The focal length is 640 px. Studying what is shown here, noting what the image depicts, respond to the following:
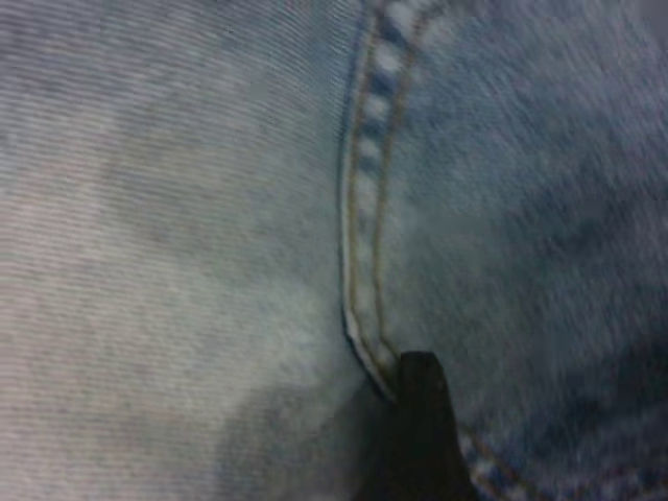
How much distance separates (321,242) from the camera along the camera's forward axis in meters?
0.118

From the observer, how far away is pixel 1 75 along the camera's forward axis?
9.6cm

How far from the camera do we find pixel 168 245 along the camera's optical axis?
103 millimetres

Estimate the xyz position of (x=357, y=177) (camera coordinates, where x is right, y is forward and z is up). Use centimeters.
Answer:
(0.3, 12.3, 1.6)

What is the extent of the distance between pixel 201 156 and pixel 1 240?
3.3cm

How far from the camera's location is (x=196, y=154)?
10.7 centimetres

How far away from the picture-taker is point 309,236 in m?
0.116

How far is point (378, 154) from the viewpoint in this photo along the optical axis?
126 millimetres

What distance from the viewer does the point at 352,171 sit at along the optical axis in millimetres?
123

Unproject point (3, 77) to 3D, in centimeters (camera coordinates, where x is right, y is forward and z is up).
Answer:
(-5.0, 9.6, 2.7)

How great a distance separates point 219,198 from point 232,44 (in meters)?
0.027

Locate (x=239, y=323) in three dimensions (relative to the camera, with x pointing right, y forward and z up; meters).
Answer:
(-0.017, 0.108, -0.011)

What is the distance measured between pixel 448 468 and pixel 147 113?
0.234 ft

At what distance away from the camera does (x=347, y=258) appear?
12.1cm

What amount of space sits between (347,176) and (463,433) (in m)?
0.059

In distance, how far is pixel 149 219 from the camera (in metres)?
0.102

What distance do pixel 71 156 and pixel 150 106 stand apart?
0.049 feet
